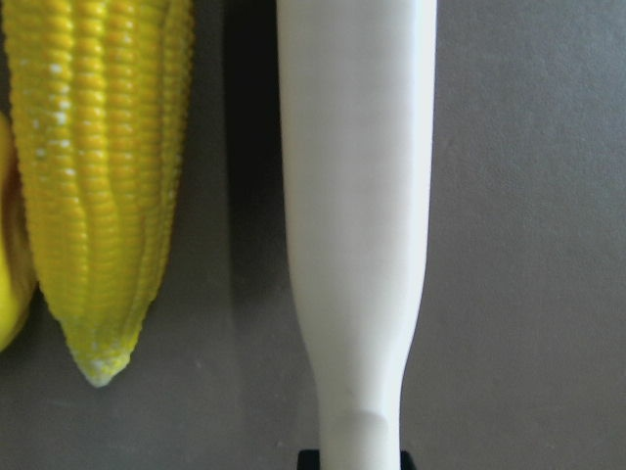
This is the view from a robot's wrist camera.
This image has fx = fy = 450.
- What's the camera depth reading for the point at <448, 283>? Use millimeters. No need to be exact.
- 203 mm.
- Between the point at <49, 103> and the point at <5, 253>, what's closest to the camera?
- The point at <49, 103>.
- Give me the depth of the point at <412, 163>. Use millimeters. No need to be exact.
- 108 mm.
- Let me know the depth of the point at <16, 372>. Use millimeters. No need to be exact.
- 192 mm.
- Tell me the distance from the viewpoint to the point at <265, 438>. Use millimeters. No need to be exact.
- 216 mm.
